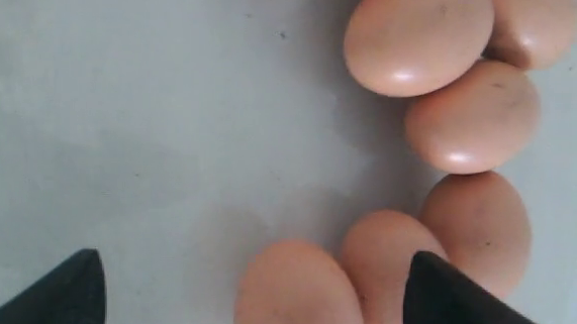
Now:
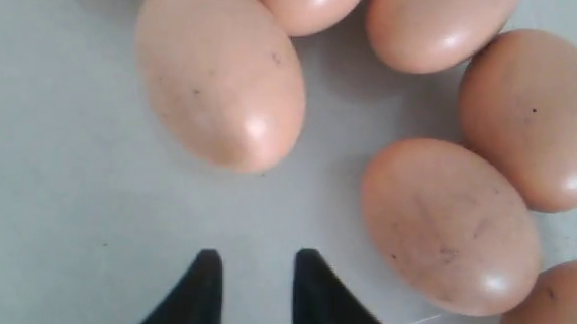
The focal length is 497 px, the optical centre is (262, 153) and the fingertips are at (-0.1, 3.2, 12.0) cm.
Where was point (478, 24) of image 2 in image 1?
[486, 160]
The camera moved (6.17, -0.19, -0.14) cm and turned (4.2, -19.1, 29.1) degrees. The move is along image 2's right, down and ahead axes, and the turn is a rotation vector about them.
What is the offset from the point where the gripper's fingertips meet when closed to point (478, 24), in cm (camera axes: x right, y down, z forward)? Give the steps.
In image 1: (486, 160)
Lens distortion: small
Without the rotation = (486, 160) rotated by (-4.2, 19.1, -29.1) degrees = (697, 17)
Disparity in x = 697 − 478 = 219 px
Pixels from centre = 697 − 262 = 435 px
Depth = (focal length × move right − pixels from centre × move ahead) / disparity = (497 × 6.17 − 435 × (-0.14)) / 219 = (3066.49 − (-60.9)) / 219 = 3127.39 / 219 = 14.3 cm
Right of the camera = (x − centre x) × depth / focal length = (478 − 262) × 14.3 / 497 = 6.2 cm
Down from the camera = (y − centre y) × depth / focal length = (24 − 153) × 14.3 / 497 = -3.7 cm
From the fingertips = (right, down, depth) − fingertips = (6.2, -3.7, 14.3) − (-0.1, 3.2, 12.0) = (6.3, -6.9, 2.3) cm
Would closing now pinch that exact spot? no
